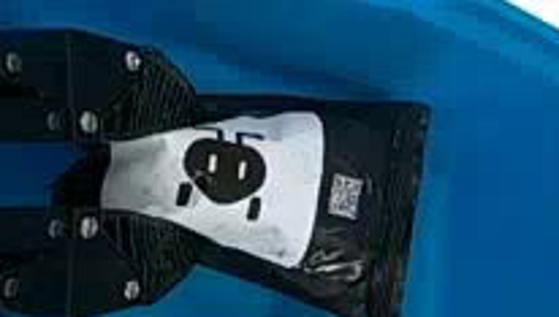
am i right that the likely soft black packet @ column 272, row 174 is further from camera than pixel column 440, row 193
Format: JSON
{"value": false}
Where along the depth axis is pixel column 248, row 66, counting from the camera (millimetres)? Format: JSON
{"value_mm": 228}
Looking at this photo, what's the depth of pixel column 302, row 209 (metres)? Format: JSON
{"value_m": 0.191}
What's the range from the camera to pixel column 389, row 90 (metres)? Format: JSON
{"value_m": 0.236}
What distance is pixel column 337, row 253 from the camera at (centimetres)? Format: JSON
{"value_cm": 19.6}
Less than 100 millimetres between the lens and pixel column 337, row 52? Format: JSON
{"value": false}
